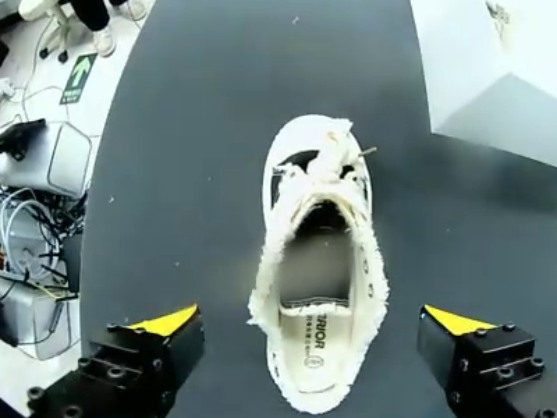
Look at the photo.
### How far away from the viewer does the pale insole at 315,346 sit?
Approximately 238 mm.

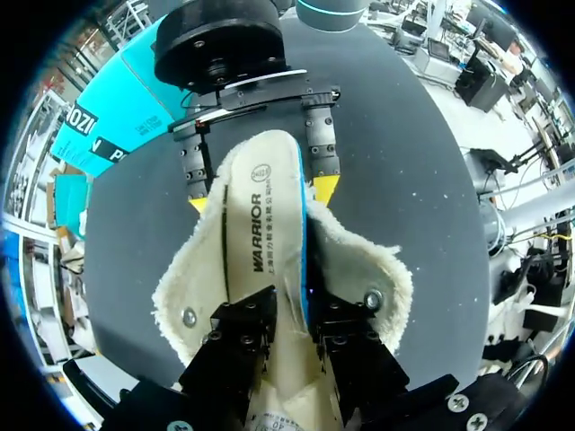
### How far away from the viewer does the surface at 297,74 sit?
Approximately 99 mm.

